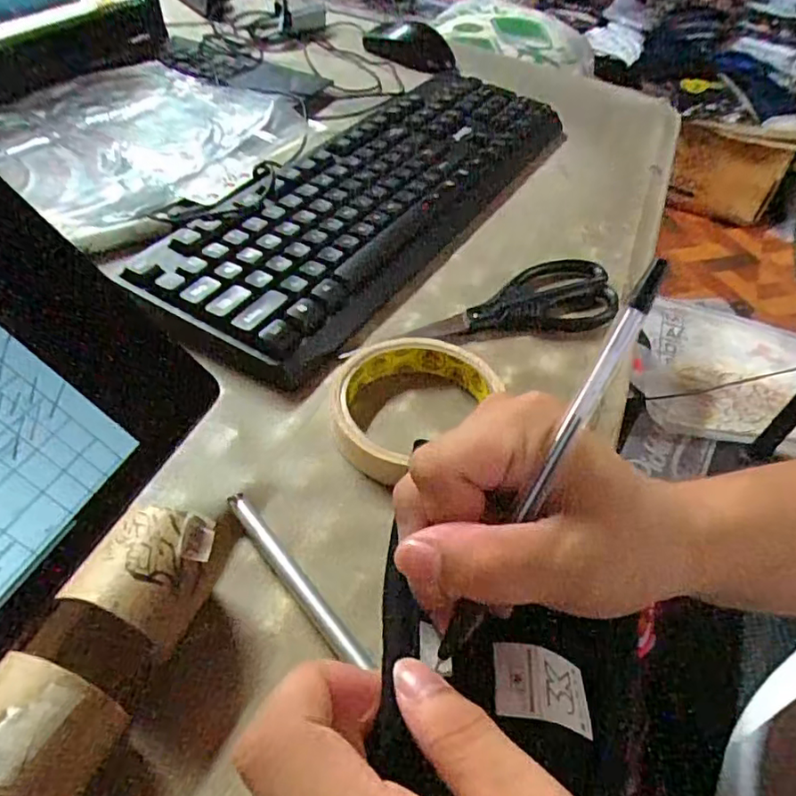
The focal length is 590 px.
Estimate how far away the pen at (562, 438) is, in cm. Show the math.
Opposite edges: (667, 261), (438, 668)
True span across the view ≈ 14.2 cm
Span in pixels = √((667 − 438)² + (668 − 261)²) = 467 px
Depth = focal length × true span ÷ span in pixels = 590 × 14.2 ÷ 467 = 17.9 cm
